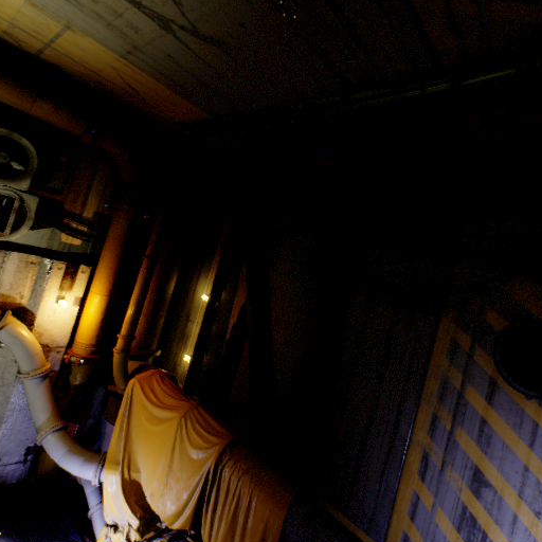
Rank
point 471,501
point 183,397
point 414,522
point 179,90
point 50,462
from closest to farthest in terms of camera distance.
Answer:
point 471,501 → point 414,522 → point 179,90 → point 183,397 → point 50,462

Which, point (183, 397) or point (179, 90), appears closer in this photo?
point (179, 90)

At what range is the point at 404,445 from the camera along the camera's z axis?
4431 millimetres

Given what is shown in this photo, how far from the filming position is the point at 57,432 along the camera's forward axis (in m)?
5.93

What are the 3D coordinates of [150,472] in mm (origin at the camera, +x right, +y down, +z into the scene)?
(-1864, 3129, 5595)

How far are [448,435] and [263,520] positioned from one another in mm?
2412

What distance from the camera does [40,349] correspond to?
19.9 feet

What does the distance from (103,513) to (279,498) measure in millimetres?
3490

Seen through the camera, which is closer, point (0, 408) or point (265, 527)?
point (265, 527)

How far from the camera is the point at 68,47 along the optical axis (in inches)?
184

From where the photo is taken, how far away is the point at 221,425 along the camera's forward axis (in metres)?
5.27

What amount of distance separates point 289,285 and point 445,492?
356cm

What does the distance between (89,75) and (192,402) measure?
18.3ft

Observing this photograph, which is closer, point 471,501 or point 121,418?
point 471,501

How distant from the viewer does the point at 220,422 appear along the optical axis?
5358 millimetres

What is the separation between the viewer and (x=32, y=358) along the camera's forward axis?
592 cm

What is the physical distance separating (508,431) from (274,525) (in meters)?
2.82

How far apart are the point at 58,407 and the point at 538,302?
25.4 ft

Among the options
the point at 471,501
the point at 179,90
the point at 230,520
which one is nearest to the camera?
the point at 471,501

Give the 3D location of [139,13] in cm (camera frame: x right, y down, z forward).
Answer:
(-139, -274, 347)

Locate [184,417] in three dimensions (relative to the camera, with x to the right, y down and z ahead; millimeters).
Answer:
(-1319, 2243, 5454)

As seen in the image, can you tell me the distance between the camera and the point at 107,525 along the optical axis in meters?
5.66

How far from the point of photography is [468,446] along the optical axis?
3.97 m
